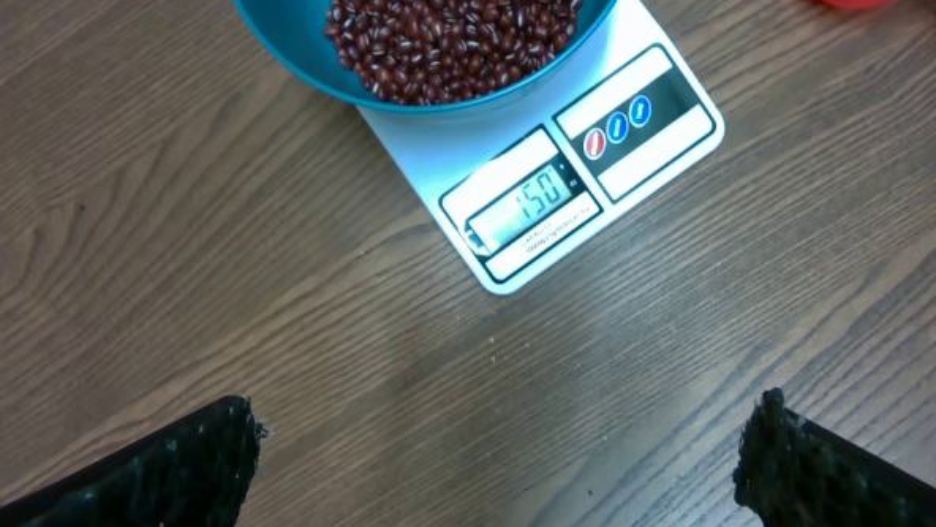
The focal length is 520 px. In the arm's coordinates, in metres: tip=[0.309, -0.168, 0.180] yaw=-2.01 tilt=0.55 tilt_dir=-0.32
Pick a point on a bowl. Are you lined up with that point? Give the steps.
Bowl: pixel (285, 38)
Spot straight below the gripper: (530, 336)
Gap right in the picture ≈ -0.101 m
Gap up in the picture ≈ 0.127 m
Picture right, in the arm's axes = (cos(yaw), sin(yaw)) = (cos(-2.01), sin(-2.01)) = (-0.425, -0.905)
Picture up, in the arm's axes = (-sin(yaw), cos(yaw)) = (0.905, -0.425)
Move = gap right * picture right + gap up * picture up = -0.101 * (-0.425, -0.905) + 0.127 * (0.905, -0.425) = (0.158, 0.037) m
Target = tip + move = (0.309, -0.168) + (0.158, 0.037) = (0.467, -0.131) m
Length of the move = sqrt(0.158^2 + 0.037^2) = 0.162 m
Lined up (within 0.02 m)? 0.162 >= 0.02, so no
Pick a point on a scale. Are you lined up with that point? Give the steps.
Scale: pixel (634, 54)
Spot straight below the gripper: (530, 336)
Gap right in the picture ≈ 0.052 m
Gap up in the picture ≈ 0.147 m
Picture right, in the arm's axes = (cos(yaw), sin(yaw)) = (cos(-2.01), sin(-2.01)) = (-0.425, -0.905)
Picture up, in the arm's axes = (-sin(yaw), cos(yaw)) = (0.905, -0.425)
Move = gap right * picture right + gap up * picture up = 0.052 * (-0.425, -0.905) + 0.147 * (0.905, -0.425) = (0.111, -0.110) m
Target = tip + move = (0.309, -0.168) + (0.111, -0.110) = (0.420, -0.278) m
Length of the move = sqrt(0.111^2 + (-0.110)^2) = 0.156 m
Lined up (within 0.02 m)? 0.156 >= 0.02, so no
